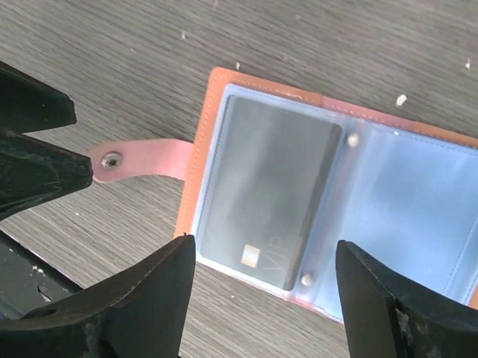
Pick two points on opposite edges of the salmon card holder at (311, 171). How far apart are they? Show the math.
Physical span ≈ 10.2 cm
Edge pixels: (286, 299), (342, 101)
Span in the image = √((342 - 286)² + (299 - 101)²) = 206 px
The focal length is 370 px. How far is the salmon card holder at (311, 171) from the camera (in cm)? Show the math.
Distance from the camera = focal length · physical span / span in the image = 370 · 10.2 / 206 = 18.3 cm
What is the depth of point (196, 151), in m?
0.199
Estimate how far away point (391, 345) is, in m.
0.085
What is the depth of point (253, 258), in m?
0.194
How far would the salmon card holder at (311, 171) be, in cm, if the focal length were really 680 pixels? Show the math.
Distance from the camera = focal length · physical span / span in the image = 680 · 10.2 / 206 = 33.7 cm
